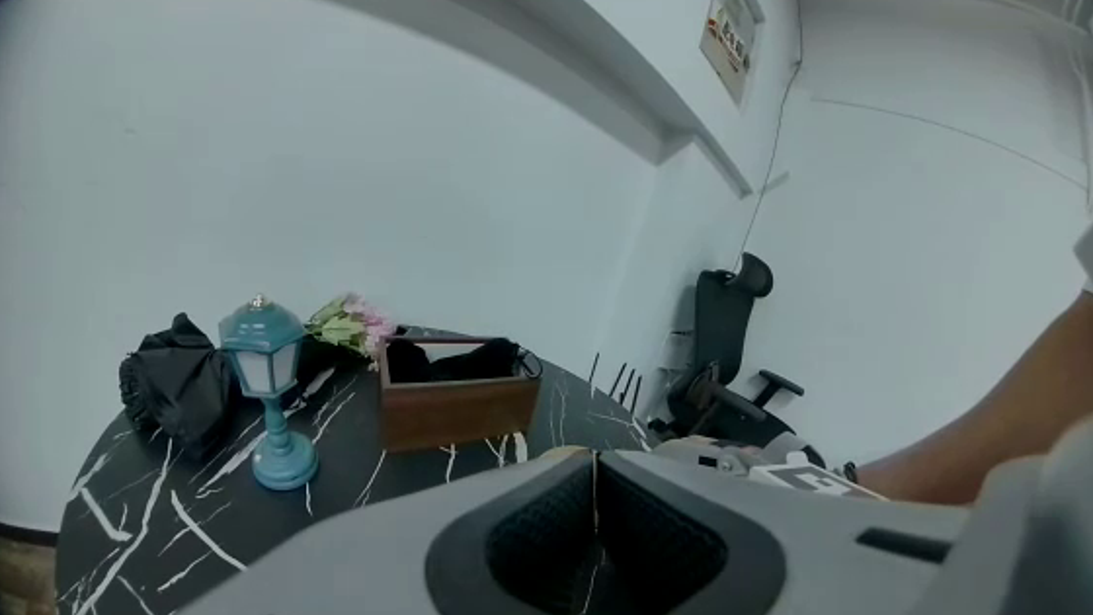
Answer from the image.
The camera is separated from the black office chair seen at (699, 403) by 116.0 cm.
